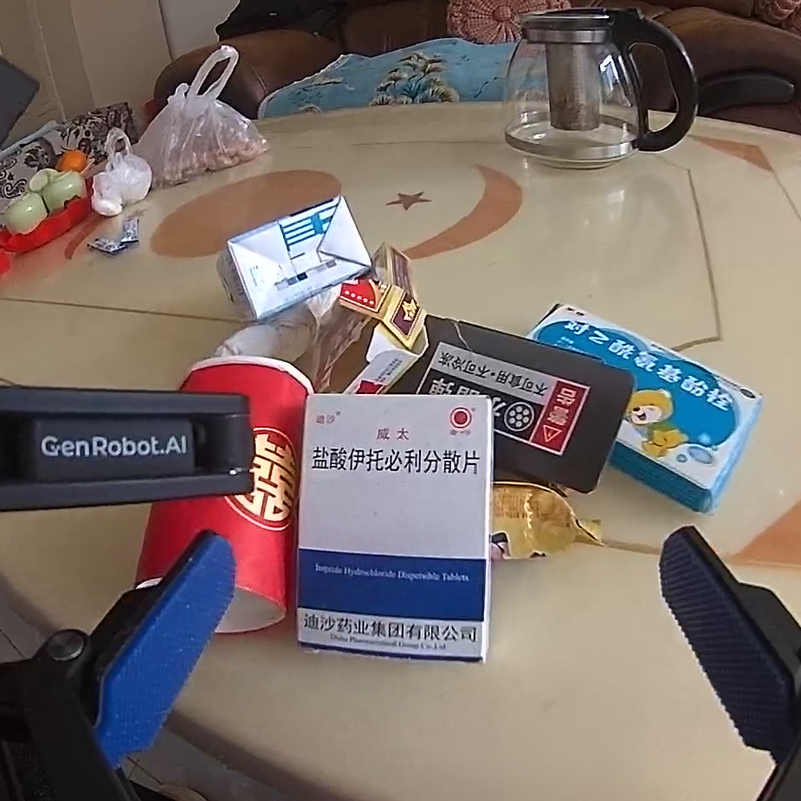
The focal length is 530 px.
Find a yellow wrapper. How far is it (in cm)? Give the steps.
Location: (531, 520)
Edges: (545, 487), (545, 555)
Apparent size = 555 - 487 = 68 px
Physical size ≈ 2.3 cm
Distance = focal length · physical size / apparent size = 530 · 2.3 / 68 = 17.9 cm
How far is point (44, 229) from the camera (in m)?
0.527
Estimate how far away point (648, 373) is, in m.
0.223
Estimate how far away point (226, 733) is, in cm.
14.6
